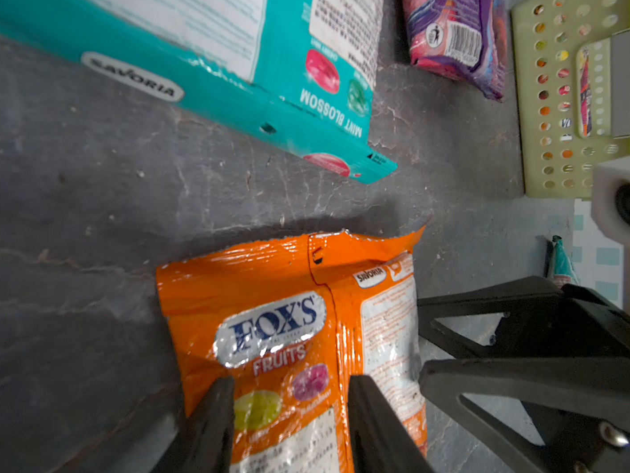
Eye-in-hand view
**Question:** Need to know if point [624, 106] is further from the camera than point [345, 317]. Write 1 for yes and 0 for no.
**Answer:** 1

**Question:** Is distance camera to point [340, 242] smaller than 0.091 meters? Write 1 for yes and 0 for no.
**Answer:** 0

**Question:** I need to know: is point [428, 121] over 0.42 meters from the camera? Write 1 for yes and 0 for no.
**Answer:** 0

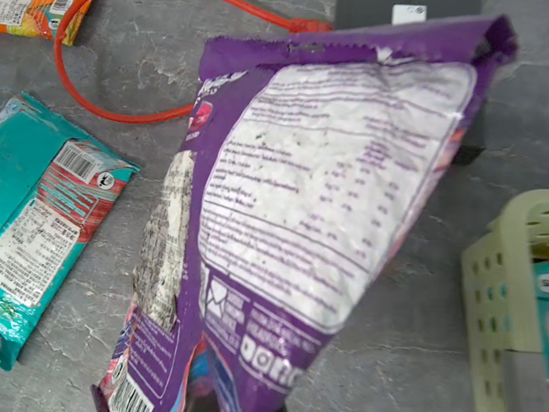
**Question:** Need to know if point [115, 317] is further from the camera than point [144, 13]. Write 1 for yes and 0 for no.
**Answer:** 0

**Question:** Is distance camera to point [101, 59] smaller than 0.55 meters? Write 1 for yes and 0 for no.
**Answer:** 1

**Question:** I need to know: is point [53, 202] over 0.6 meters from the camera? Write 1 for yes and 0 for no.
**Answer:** 0

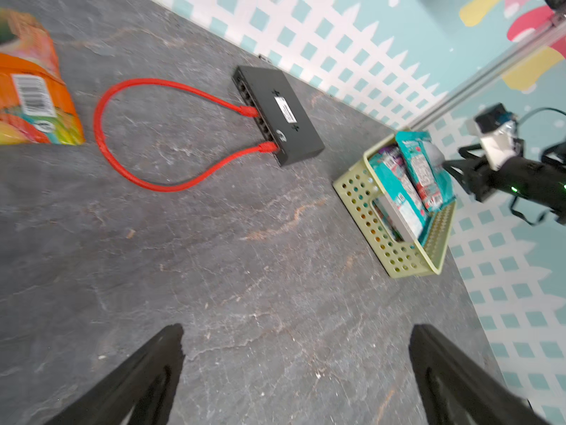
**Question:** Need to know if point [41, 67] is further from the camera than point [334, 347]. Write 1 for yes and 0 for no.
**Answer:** 0

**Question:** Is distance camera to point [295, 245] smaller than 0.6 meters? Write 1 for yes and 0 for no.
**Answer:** 1

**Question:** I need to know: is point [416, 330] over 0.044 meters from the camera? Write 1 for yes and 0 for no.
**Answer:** 1

